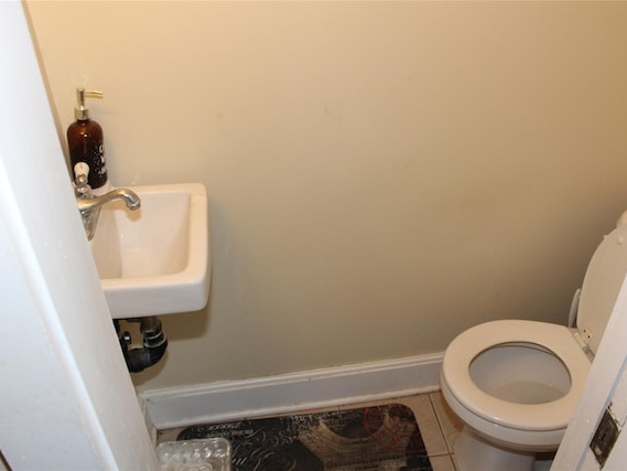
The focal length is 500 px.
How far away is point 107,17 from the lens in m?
1.05

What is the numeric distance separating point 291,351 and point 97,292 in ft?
3.76

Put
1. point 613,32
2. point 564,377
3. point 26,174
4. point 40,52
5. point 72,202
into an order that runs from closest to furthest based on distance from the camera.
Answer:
1. point 26,174
2. point 72,202
3. point 40,52
4. point 613,32
5. point 564,377

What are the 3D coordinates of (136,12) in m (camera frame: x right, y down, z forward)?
(-0.38, -0.47, 1.06)

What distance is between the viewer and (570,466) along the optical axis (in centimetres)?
68

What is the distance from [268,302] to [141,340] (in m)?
0.40

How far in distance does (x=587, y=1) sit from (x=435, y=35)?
37cm

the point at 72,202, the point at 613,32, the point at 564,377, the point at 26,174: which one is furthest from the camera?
the point at 564,377

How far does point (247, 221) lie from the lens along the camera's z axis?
1.39m

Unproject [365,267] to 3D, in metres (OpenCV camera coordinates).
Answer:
(0.16, 0.10, 1.56)

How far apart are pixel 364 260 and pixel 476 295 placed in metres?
0.44

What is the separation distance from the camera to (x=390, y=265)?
1.56m

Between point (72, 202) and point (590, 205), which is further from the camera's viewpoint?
point (590, 205)

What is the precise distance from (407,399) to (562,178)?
94cm

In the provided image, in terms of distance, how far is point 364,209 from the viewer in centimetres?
144

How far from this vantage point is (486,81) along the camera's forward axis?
129 cm

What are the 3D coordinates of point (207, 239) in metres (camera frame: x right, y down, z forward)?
(-0.24, 0.01, 1.12)

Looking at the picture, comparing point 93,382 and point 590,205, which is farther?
point 590,205

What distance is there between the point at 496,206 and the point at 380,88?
534 mm

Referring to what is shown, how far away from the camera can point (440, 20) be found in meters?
1.19

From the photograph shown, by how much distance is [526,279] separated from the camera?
1.68 metres

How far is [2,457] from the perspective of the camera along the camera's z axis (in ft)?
1.83

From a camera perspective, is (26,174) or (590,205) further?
(590,205)
